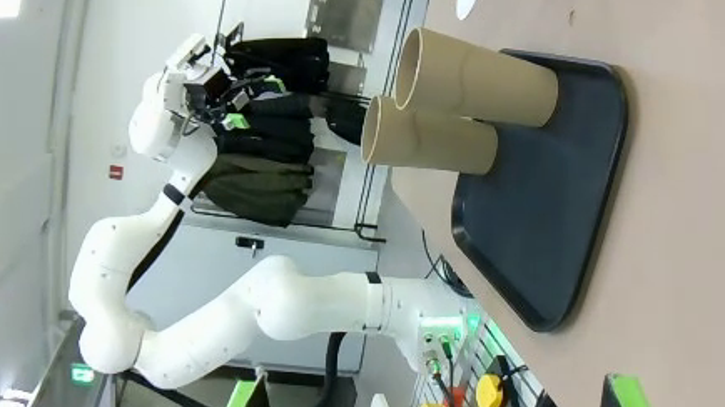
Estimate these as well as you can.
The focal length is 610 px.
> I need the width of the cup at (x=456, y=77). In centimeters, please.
Around 6.9 cm, I'd say.
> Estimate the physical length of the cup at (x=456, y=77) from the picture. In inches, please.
Around 6.7 in long.
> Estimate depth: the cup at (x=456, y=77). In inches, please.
22.5 in or so.
